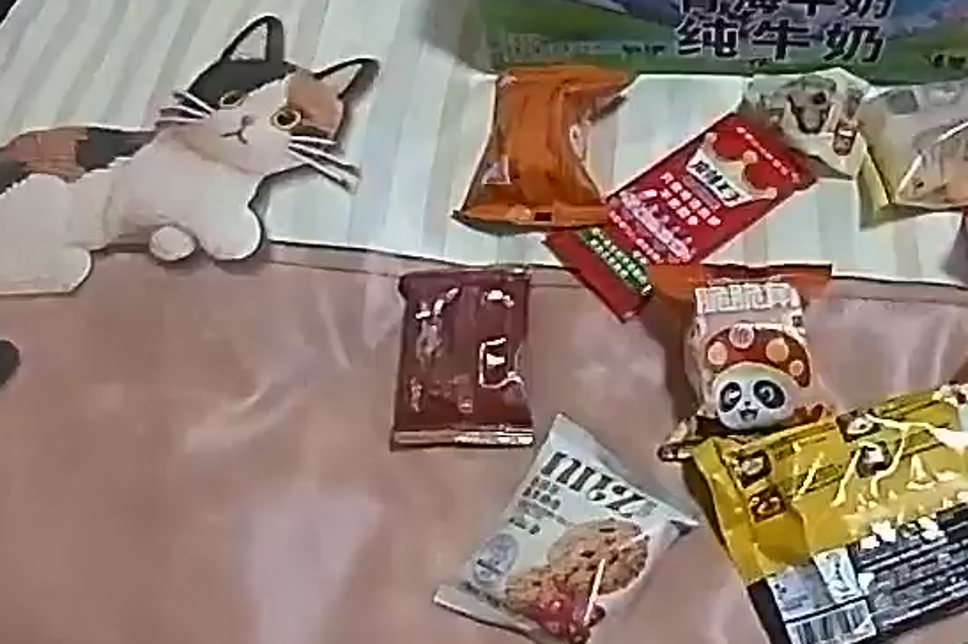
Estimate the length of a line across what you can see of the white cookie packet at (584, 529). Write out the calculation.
Actual span ≈ 8.7 cm
Opposite edges: (516, 630), (626, 470)
Apparent span = sqrt((626 - 516)^2 + (630 - 470)^2) = 194 px
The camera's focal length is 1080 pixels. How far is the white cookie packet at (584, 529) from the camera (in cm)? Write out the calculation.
Distance = focal length * actual span / apparent span = 1080 * 8.7 / 194 = 48.4 cm
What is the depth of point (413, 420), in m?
0.493
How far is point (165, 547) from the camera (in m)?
0.460
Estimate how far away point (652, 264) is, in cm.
50.5
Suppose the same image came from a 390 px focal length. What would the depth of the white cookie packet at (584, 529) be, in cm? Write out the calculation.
Distance = focal length * actual span / apparent span = 390 * 8.7 / 194 = 17.5 cm
